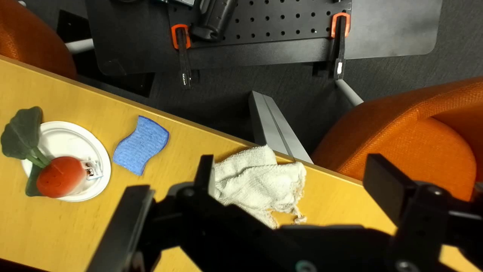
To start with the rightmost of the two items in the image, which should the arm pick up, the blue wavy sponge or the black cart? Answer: the black cart
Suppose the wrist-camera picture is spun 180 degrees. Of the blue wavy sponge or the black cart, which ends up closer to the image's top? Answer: the blue wavy sponge
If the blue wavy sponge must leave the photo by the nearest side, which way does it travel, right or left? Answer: left
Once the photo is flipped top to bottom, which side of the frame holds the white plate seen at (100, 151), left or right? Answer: left
